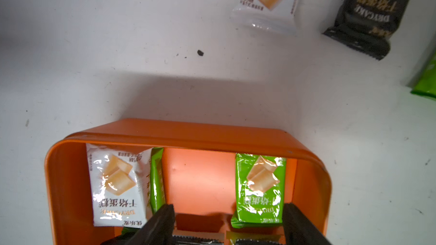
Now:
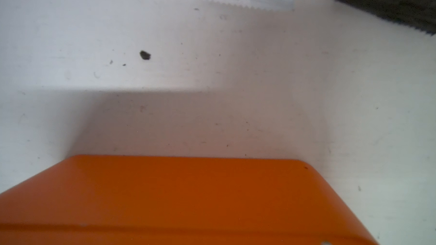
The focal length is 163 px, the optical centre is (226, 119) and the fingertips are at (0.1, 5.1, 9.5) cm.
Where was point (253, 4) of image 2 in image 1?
[272, 29]
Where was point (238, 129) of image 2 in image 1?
[254, 108]
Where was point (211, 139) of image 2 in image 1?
[234, 113]
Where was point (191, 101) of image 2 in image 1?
[225, 86]
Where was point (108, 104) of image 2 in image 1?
[169, 82]
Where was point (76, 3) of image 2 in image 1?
[162, 17]
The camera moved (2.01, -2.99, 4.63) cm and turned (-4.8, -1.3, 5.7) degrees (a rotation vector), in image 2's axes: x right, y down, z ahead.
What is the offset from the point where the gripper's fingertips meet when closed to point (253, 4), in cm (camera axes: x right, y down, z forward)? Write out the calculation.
In image 1: (272, 29)
Lens distortion: small
Without the rotation = (272, 29) rotated by (4.8, 1.3, -5.7) degrees = (268, 5)
Shift in x = 268 - 253 = 15 px
Pixels from centre = 268 - 226 = 42 px
Depth = (focal length × move right - pixels from centre × move ahead) / shift = (163 × 2.01 - 42 × 4.63) / 15 = (327.63 - 194.46) / 15 = 133.17 / 15 = 8.9 cm
Right of the camera ≈ 1.5 cm
Down from the camera ≈ -5.9 cm
From the fingertips = (right, down, depth) - fingertips = (1.5, -5.9, 8.9) - (0.1, 5.1, 9.5) = (1.4, -11.0, -0.6) cm
Between the fingers? no
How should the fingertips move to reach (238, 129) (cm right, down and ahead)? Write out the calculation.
In image 1: (254, 108)
Lens distortion: small
Without the rotation = (254, 108) rotated by (4.8, 1.3, -5.7) degrees = (256, 91)
Shift in y = 91 - 129 = -38 px
Pixels from centre = 91 - 119 = -28 px
Depth = (focal length × move down - pixels from centre × move ahead) / shift = (163 × (-2.99) - (-28) × 4.63) / (-38) = (-487.37 - (-129.64)) / (-38) = -357.73 / (-38) = 9.4 cm
Right of the camera = (x - centre x) × depth / focal length = (238 - 226) × 9.4 / 163 = 0.7 cm
Down from the camera = (y - centre y) × depth / focal length = (129 - 119) × 9.4 / 163 = 0.6 cm
From the fingertips = (right, down, depth) - fingertips = (0.7, 0.6, 9.4) - (0.1, 5.1, 9.5) = (0.6, -4.5, -0.1) cm
Between the fingers? no
